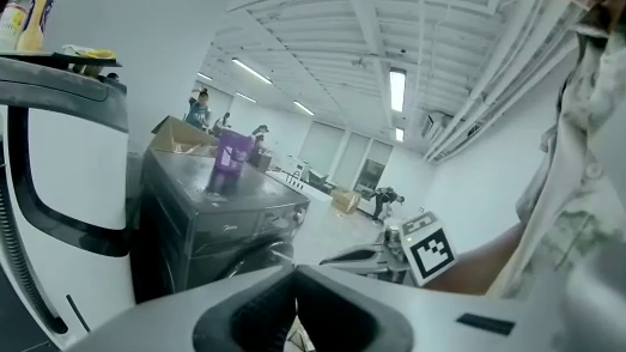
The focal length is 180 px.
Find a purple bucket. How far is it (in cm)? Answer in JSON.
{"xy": [235, 147], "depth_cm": 77.8}
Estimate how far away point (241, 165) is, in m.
0.839
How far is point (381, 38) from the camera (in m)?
1.733
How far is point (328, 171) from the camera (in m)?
4.987
